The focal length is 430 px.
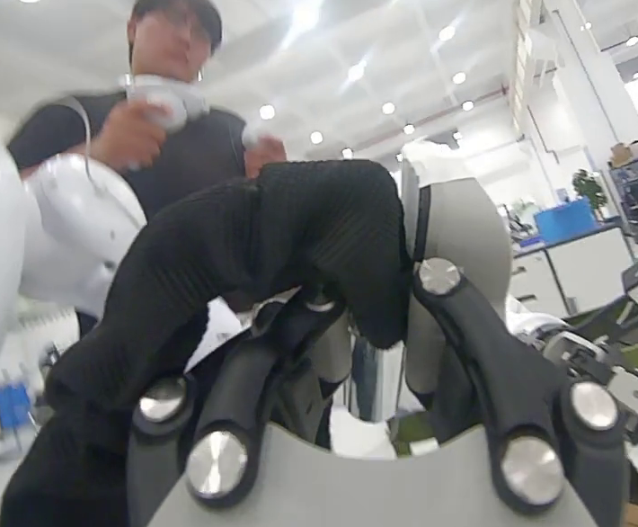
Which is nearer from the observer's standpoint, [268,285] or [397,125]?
[268,285]

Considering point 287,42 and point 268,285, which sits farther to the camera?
point 287,42

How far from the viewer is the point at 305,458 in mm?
70

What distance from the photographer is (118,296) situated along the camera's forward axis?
0.294 feet

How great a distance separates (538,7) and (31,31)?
219.06 inches

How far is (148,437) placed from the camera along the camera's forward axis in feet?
0.26

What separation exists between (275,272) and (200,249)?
15 millimetres

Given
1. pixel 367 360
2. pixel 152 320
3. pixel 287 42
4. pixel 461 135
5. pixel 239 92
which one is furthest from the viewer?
pixel 461 135

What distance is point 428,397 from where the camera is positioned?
0.320ft

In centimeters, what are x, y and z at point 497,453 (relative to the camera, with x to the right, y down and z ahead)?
(2.6, 2.7, 6.5)

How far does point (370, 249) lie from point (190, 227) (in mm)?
37

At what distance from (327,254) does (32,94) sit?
608.1 cm

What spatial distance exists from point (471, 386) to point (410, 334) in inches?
0.86

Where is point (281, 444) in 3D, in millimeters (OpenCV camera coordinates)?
(-5, 27, 73)

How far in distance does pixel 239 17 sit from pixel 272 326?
5.09 metres

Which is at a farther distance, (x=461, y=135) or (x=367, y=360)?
(x=461, y=135)

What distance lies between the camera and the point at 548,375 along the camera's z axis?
0.247 feet

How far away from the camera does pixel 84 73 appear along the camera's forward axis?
4685mm

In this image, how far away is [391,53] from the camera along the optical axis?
565.1 centimetres

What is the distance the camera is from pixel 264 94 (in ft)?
19.01

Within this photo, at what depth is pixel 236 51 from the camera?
4.82m

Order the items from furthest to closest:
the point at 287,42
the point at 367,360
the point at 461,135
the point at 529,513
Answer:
the point at 461,135
the point at 287,42
the point at 367,360
the point at 529,513

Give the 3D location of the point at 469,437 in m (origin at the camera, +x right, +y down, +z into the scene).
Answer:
(0.024, 0.026, 0.069)
